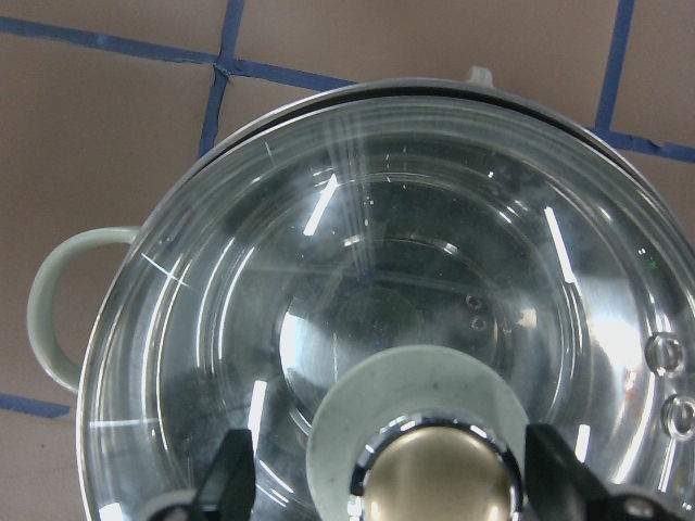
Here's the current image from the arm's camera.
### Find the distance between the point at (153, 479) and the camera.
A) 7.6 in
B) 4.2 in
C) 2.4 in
A

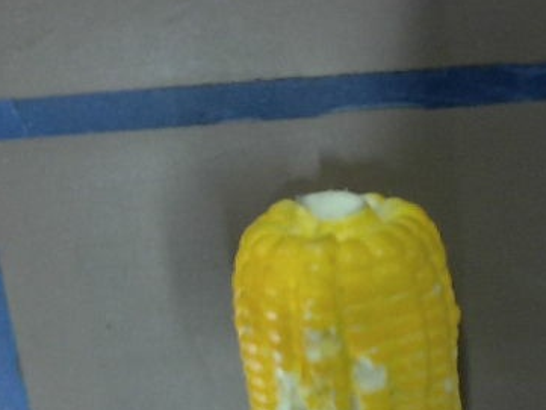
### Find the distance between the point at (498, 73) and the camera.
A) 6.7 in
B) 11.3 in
A

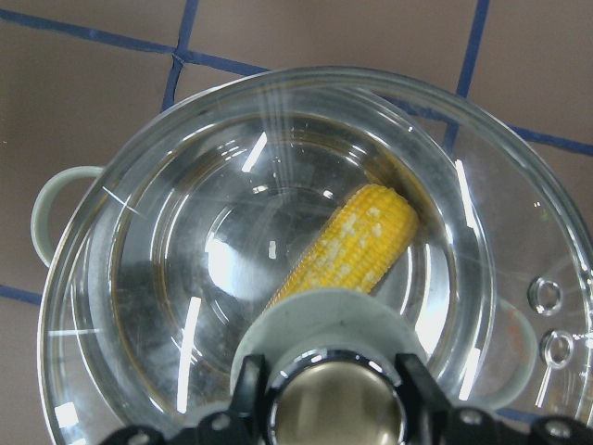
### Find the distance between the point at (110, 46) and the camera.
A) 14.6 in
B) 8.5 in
A

